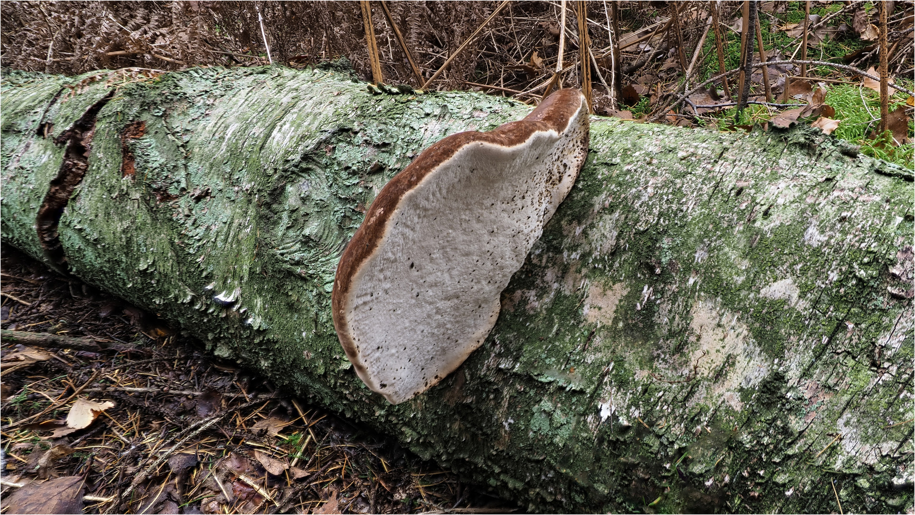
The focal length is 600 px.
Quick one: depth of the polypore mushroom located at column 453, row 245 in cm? 27.0 centimeters.
